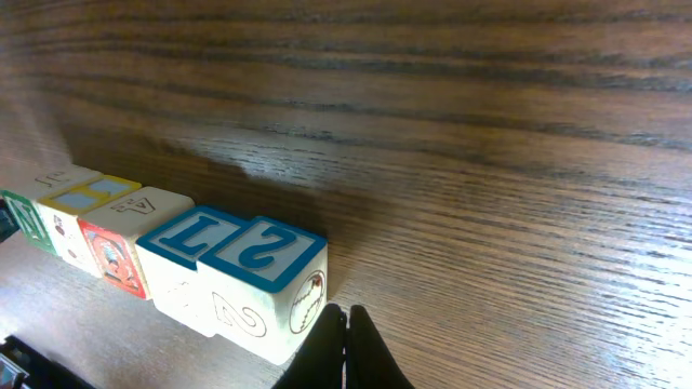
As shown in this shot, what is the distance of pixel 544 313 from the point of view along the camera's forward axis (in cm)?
9.1

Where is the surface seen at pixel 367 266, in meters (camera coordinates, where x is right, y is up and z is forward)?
(0.008, -0.023, 0.113)

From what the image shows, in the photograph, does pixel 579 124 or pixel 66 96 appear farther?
pixel 66 96

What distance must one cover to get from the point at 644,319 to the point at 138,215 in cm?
15.5

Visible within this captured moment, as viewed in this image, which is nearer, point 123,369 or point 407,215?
point 407,215

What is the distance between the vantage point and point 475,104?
0.077m

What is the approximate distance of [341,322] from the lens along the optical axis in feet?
0.276

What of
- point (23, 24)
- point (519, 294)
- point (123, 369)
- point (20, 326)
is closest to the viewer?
point (519, 294)

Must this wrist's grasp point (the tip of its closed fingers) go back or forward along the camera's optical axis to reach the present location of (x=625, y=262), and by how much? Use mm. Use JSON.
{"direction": "back", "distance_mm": 18}

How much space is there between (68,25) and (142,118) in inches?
1.73

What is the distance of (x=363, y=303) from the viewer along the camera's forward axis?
121 millimetres

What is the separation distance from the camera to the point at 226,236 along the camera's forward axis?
0.389ft

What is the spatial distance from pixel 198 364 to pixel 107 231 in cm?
12.9

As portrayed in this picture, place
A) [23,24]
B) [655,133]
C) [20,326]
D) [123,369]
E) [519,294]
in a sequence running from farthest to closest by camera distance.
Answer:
[20,326] → [123,369] → [23,24] → [519,294] → [655,133]

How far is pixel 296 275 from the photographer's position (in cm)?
9.9

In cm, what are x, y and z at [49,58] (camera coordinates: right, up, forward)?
(-12.5, 5.7, 14.8)

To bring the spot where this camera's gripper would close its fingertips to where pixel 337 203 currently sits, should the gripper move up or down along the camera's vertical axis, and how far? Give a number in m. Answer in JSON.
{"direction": "up", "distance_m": 0.032}

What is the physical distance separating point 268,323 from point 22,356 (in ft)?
1.786

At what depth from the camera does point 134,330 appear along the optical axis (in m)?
0.238

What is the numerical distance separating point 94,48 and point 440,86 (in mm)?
130

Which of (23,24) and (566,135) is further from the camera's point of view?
(23,24)

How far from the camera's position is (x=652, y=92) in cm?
6.3

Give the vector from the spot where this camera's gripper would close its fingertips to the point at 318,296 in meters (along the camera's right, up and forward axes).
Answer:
(-0.008, 0.001, 0.022)

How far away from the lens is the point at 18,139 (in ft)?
0.642

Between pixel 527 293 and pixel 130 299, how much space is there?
0.742 feet

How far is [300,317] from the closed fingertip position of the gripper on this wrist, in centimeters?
1.8

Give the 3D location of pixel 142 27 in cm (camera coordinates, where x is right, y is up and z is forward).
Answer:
(-6.6, 5.5, 11.5)
